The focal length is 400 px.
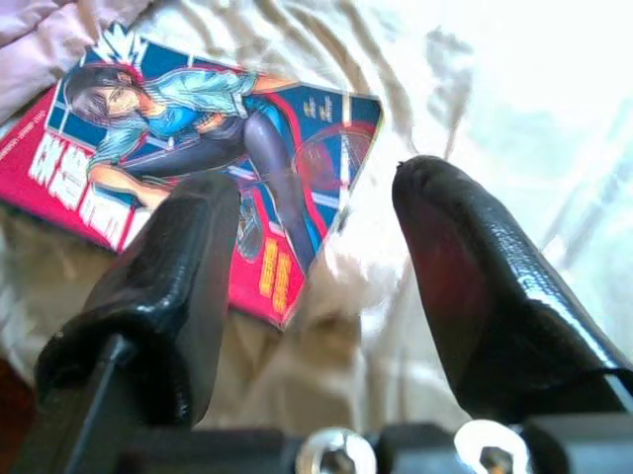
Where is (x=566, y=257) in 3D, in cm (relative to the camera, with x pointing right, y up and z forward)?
(14.4, -1.4, 22.7)

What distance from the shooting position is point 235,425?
200 mm

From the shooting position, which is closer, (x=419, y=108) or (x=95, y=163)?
(x=95, y=163)

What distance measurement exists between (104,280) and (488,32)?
0.354 meters

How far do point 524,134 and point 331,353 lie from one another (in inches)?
7.76

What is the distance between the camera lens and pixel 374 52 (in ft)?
0.999

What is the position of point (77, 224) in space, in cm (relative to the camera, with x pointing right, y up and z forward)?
(-13.3, 0.5, 21.9)

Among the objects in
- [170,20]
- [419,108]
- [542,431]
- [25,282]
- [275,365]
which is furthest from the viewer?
[170,20]

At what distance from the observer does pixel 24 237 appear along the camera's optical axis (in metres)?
0.233

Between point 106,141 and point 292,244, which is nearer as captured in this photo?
point 292,244

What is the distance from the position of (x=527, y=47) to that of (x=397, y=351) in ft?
0.871

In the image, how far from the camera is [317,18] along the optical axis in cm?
32.5

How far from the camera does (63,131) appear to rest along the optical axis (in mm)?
249

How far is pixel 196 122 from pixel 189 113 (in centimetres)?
1.0

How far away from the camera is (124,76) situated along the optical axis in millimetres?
273

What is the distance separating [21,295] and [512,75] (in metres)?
0.360

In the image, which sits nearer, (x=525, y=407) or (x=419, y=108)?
(x=525, y=407)

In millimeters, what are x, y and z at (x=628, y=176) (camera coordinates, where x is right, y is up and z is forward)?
(201, 37, 255)

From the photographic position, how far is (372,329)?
201 millimetres

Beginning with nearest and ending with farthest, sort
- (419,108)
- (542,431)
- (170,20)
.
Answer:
1. (542,431)
2. (419,108)
3. (170,20)

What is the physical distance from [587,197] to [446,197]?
22.6cm

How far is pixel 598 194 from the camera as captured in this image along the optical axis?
0.248 meters

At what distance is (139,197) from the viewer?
228mm
